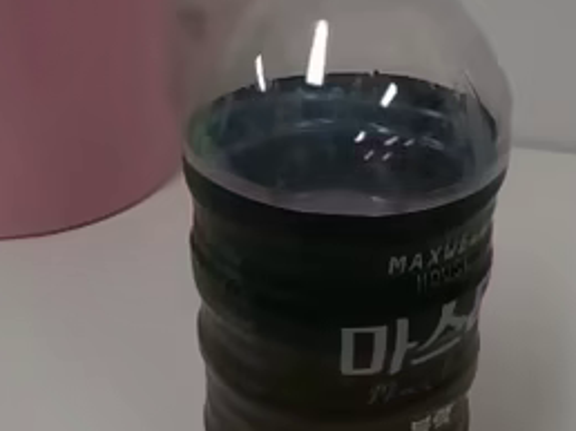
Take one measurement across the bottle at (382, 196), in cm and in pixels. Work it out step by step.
Physical size ≈ 6.1 cm
Edges: (193, 196), (496, 196)
Size in the image = 496 - 193 = 303 px
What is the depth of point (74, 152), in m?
0.371
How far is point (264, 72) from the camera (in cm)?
16.5
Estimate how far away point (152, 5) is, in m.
0.384
